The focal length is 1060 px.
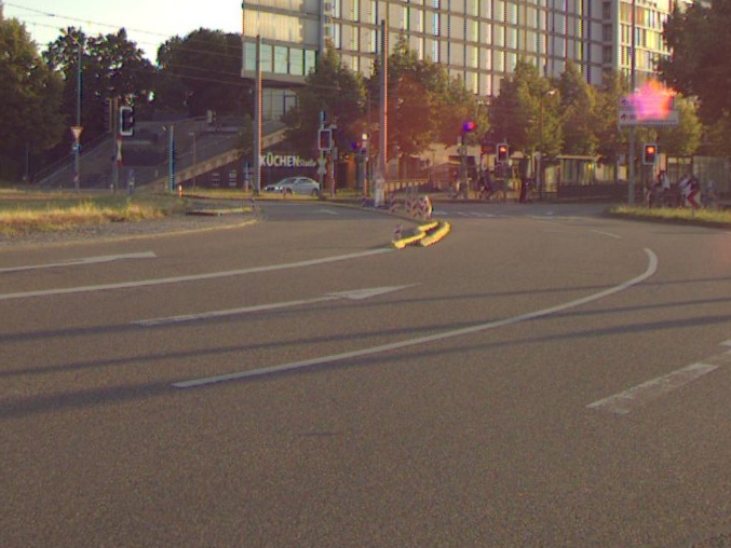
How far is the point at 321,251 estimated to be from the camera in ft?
54.5

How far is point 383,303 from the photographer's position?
440 inches

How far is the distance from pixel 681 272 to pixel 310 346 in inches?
361

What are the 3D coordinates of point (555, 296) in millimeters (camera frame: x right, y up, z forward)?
(2140, -216, 12688)

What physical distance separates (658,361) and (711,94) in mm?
47139

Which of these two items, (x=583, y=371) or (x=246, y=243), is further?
(x=246, y=243)

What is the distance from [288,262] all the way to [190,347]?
6630 millimetres

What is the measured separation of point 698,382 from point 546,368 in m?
1.03

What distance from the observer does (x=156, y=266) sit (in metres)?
13.4

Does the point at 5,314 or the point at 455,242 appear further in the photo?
the point at 455,242

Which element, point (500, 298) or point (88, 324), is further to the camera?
point (500, 298)

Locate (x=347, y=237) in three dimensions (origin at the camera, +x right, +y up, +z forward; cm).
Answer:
(-38, 66, 1978)

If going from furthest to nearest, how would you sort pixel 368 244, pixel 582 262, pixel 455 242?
pixel 455 242
pixel 368 244
pixel 582 262

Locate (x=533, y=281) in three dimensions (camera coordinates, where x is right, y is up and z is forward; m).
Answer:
(2.09, -0.07, 13.98)

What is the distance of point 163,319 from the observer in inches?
376

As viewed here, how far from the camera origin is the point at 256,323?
9.58 metres

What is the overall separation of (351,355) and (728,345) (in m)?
3.40

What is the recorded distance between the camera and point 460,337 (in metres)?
9.46

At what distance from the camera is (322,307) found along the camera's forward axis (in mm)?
10944

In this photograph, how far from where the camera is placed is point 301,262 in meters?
14.8

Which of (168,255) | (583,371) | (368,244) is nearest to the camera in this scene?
(583,371)

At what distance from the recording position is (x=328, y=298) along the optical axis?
11511 mm

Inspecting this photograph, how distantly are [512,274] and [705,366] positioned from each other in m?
6.38
